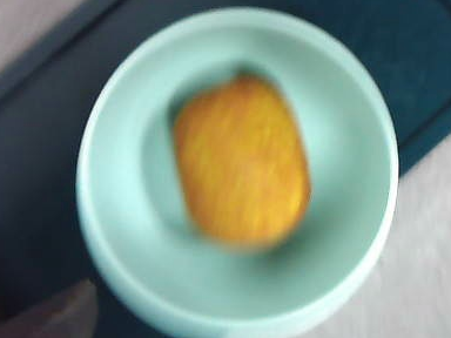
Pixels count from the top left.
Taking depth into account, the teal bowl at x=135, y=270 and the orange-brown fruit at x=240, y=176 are 6cm apart.
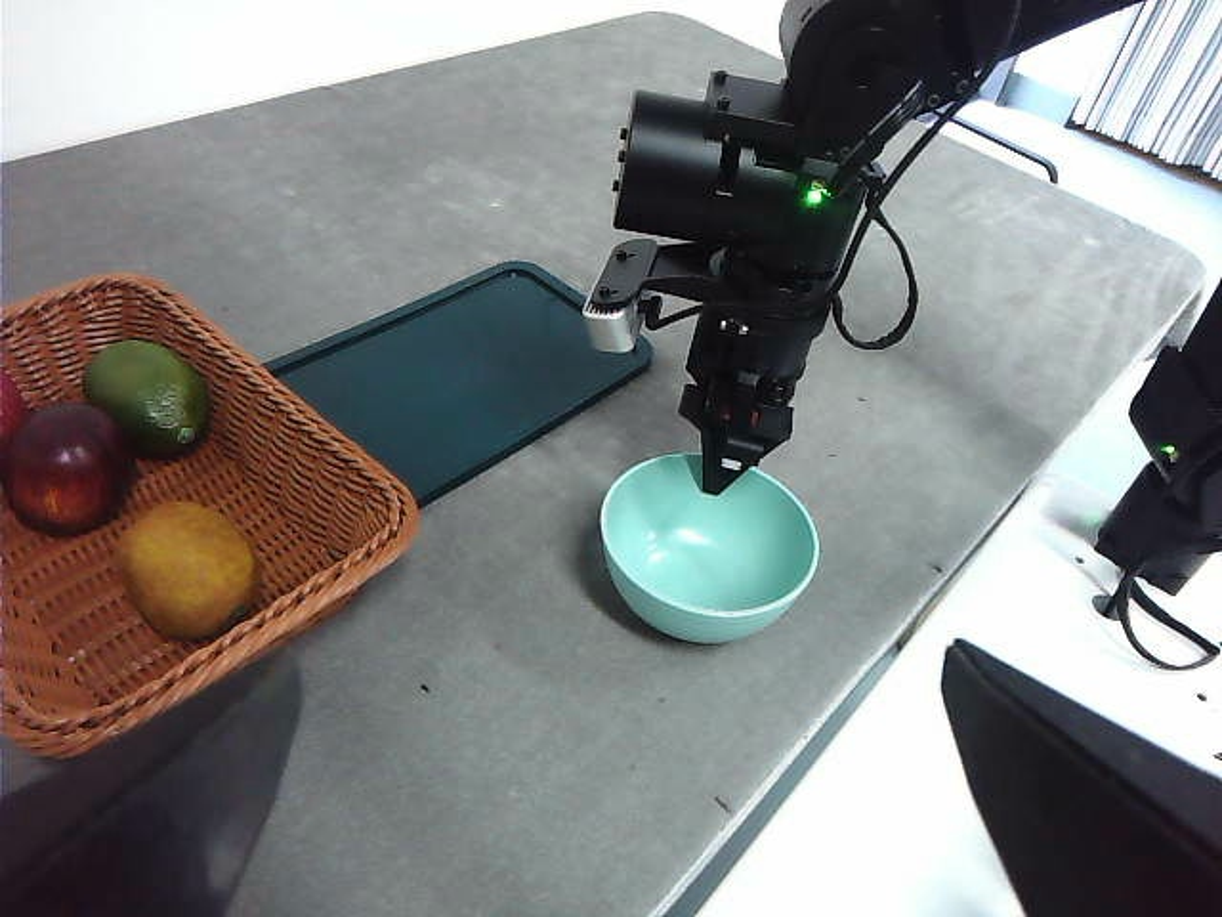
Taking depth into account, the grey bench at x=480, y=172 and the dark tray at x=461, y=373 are 30cm apart.
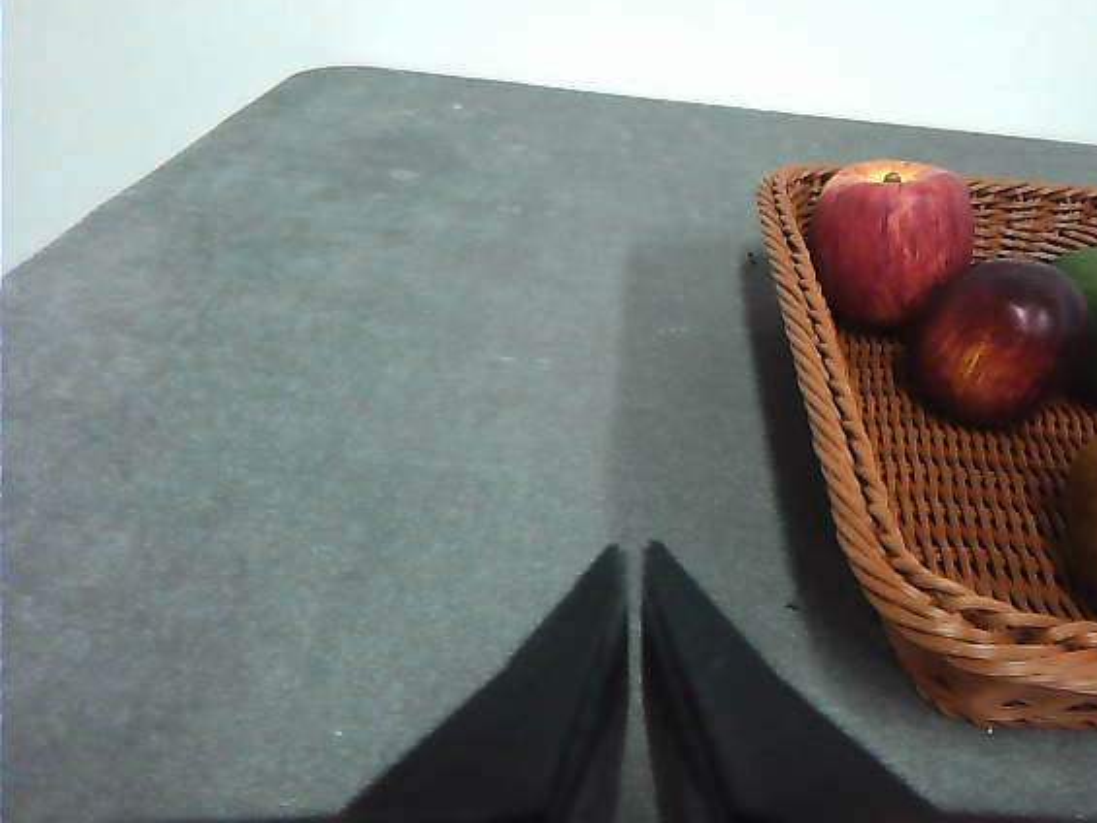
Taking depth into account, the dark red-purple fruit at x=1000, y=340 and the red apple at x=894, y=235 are 7cm apart.
